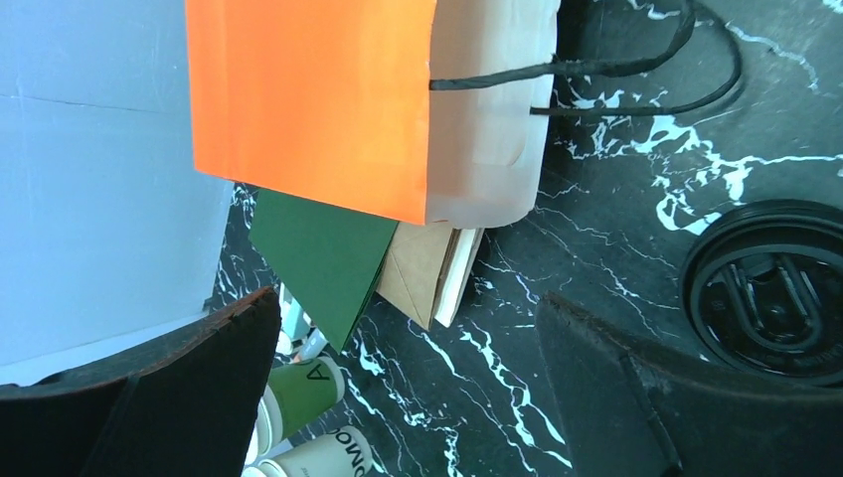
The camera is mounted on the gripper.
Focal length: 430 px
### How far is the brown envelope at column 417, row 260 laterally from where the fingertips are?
right: 0.005 m

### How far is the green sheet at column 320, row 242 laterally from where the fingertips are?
left: 0.093 m

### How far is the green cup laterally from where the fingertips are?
left: 0.121 m

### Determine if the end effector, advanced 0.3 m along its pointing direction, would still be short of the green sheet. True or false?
false

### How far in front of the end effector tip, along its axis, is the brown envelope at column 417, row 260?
0.139 m

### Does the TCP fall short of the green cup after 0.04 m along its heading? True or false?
true

